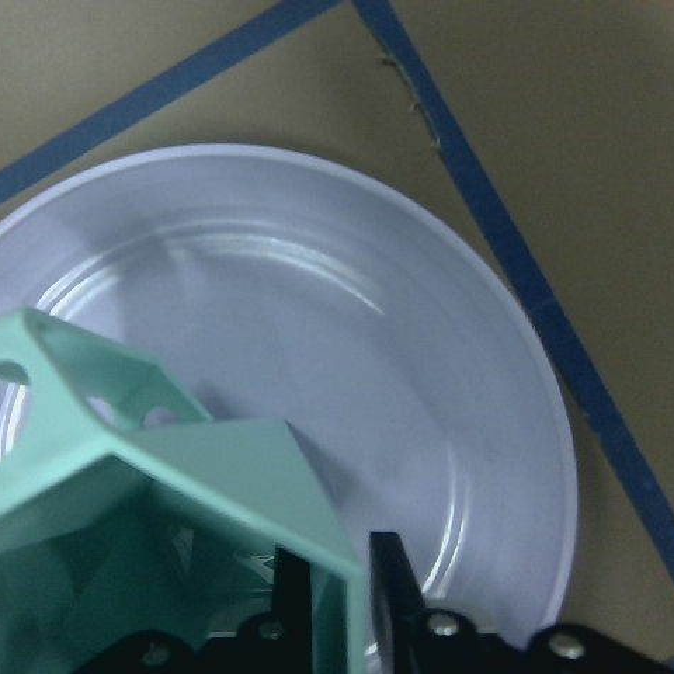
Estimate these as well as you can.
Looking through the camera, the plate at (298, 291) is about 19.9 centimeters away.
To aim the arm at the plate at (298, 291), jog it 0.9 centimeters left and 6.7 centimeters up.
